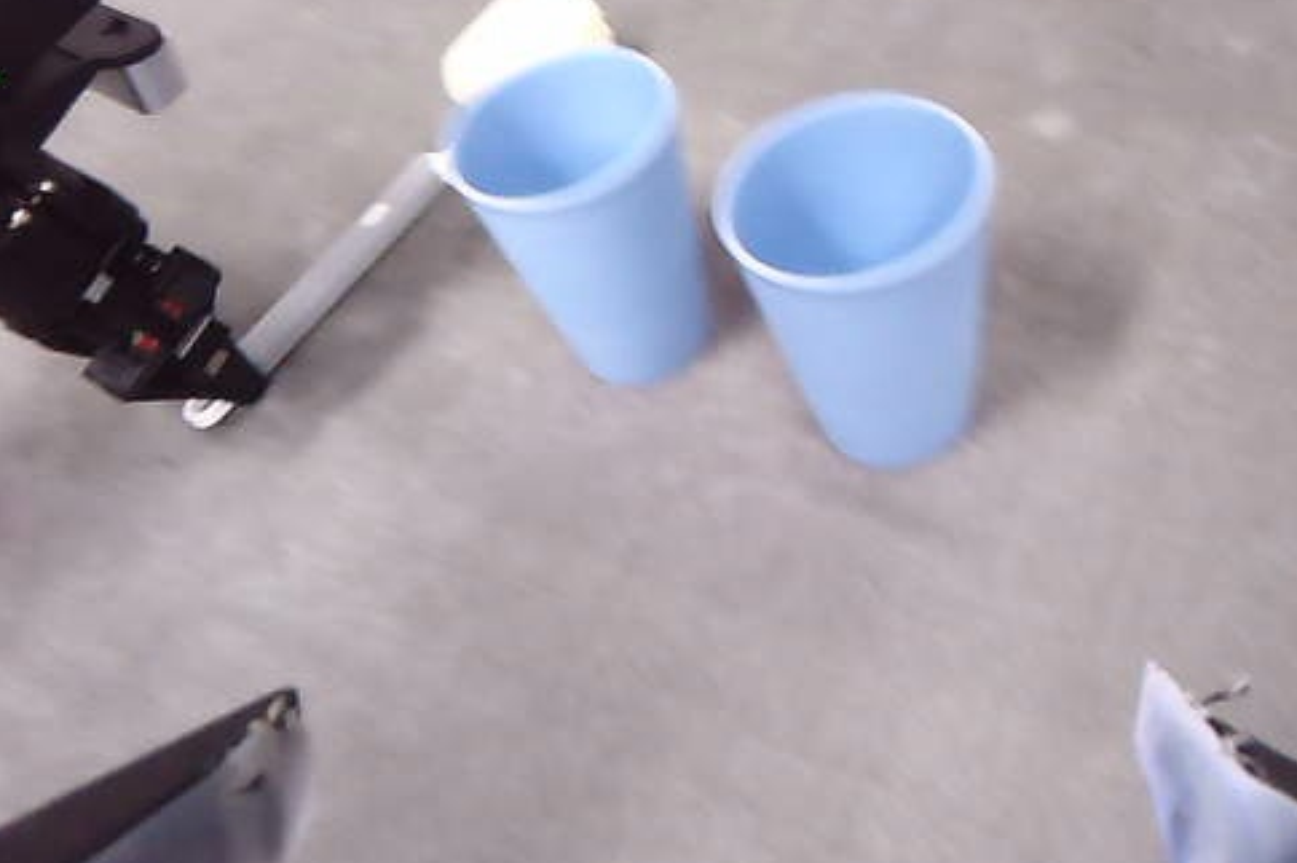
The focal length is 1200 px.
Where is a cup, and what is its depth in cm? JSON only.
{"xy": [853, 213], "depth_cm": 40.9}
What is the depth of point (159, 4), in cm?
74.5
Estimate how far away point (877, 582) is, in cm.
40.7
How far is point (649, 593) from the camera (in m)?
0.426
